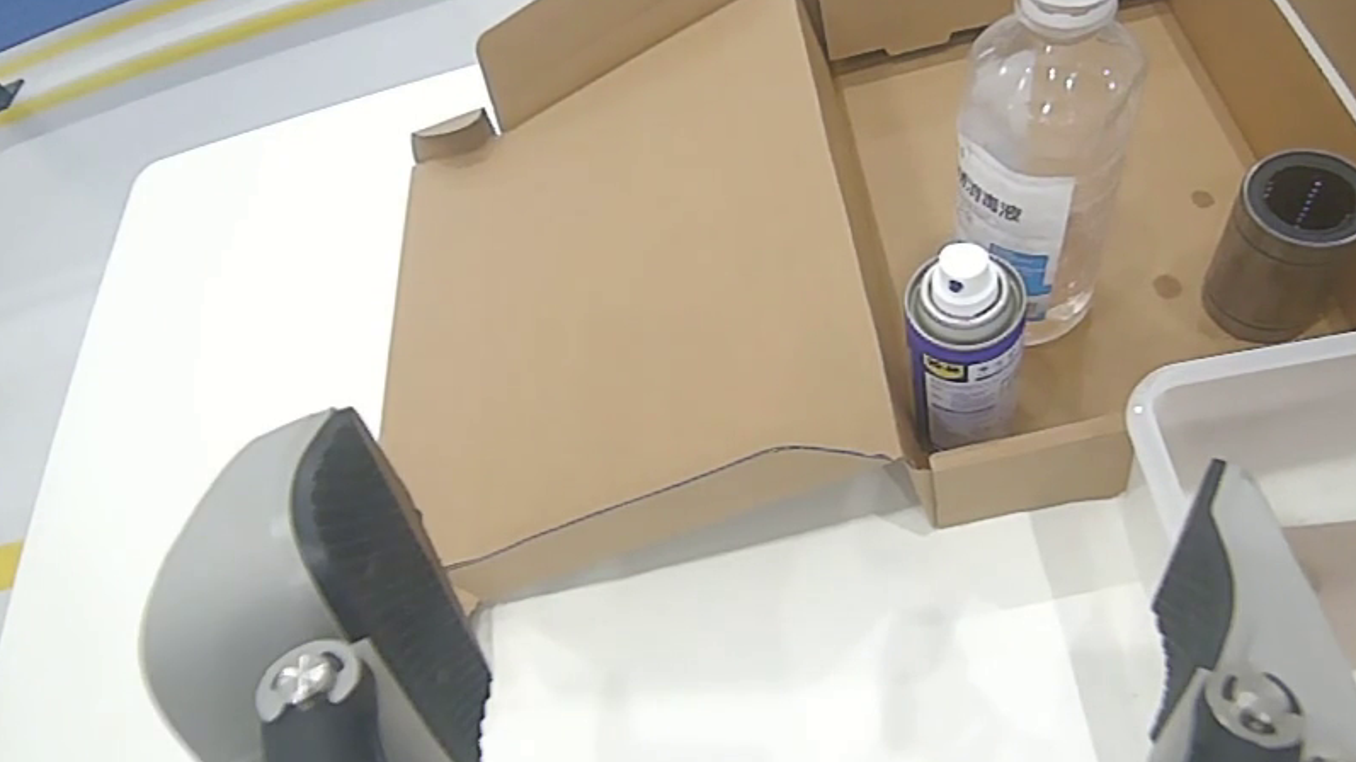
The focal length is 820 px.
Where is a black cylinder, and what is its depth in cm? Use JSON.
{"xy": [1302, 215], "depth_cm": 33.5}
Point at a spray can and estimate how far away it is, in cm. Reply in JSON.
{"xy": [962, 301], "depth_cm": 28.2}
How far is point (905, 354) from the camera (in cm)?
38.4
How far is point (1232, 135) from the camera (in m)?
0.419
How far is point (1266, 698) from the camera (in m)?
0.084
